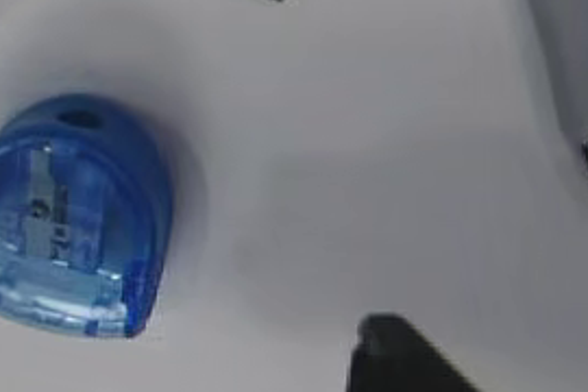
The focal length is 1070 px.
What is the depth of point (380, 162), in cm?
18.3
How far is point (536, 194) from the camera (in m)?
0.180
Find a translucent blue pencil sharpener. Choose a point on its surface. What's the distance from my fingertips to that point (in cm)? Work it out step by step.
Where the fingertips would meet: pixel (157, 350), depth ≈ 12.1 cm
Translucent blue pencil sharpener: pixel (64, 210), depth ≈ 17.9 cm
Ahead = object depth - fingertip depth = 17.9 - 12.1 = 5.8 cm
Right of the fingertips ≈ -1.6 cm
Down from the fingertips ≈ -1.1 cm
Total distance = sqrt(ahead^2 + right^2 + down^2) = sqrt(5.8^2 + (-1.6)^2 + (-1.1)^2) = 6.1 cm
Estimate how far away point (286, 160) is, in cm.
18.6
